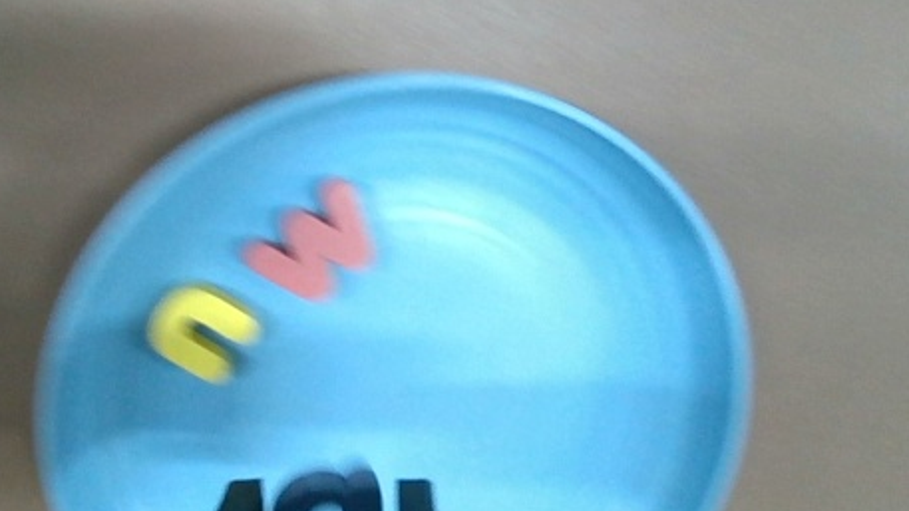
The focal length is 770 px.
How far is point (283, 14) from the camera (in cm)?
20.5
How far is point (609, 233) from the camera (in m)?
0.224
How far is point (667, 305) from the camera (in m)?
0.229
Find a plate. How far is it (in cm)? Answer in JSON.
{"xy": [536, 335], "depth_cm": 23.4}
